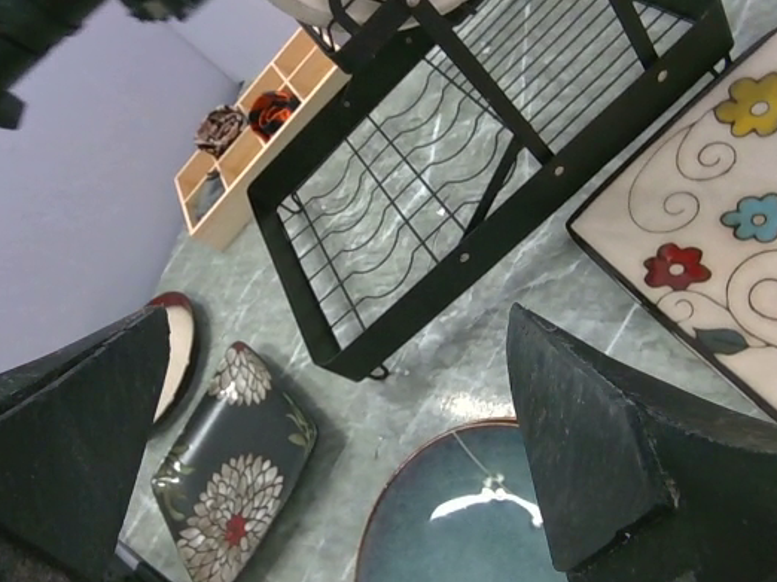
If the hand keeps moving straight where it points, how far until the fingertips are level with the flower-painted cream square plate seen at (706, 224) (centimeters)? Answer in a sentence. Along the tool axis, the flower-painted cream square plate seen at (706, 224) sits beyond the tool tip by 18.3 cm.
how far in front of the tool tip is the glazed round teal plate seen at (454, 536), along the approach
In centimeters, please. Answer in a sentence. Along where the gripper points, the separation between its tips and the glazed round teal plate seen at (454, 536) is 2.3 cm.
